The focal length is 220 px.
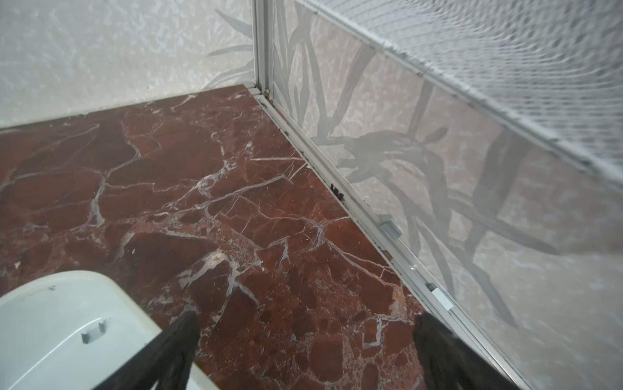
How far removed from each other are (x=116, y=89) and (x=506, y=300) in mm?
649

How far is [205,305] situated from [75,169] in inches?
10.25

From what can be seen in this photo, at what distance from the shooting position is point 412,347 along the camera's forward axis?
21.5 centimetres

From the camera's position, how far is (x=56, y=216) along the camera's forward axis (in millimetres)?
252

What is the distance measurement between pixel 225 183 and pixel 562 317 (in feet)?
1.268

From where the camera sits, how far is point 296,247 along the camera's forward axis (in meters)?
0.264

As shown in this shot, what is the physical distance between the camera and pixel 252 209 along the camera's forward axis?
28.9cm

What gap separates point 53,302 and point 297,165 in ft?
0.925

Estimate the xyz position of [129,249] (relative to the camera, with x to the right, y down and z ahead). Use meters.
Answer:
(-0.190, 0.054, 0.239)

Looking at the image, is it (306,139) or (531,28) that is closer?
(531,28)

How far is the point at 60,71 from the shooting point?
34.3 centimetres

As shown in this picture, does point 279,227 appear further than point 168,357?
Yes

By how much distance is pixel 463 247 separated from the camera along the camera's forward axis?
0.262 meters

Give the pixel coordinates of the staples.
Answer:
(92, 332)

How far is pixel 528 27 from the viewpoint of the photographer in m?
0.144

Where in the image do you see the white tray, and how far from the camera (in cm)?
[50,321], 17.0 cm

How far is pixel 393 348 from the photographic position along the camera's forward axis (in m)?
0.213

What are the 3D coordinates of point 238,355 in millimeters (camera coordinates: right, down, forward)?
(-58, 132, 195)

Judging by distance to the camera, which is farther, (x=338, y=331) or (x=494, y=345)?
(x=494, y=345)
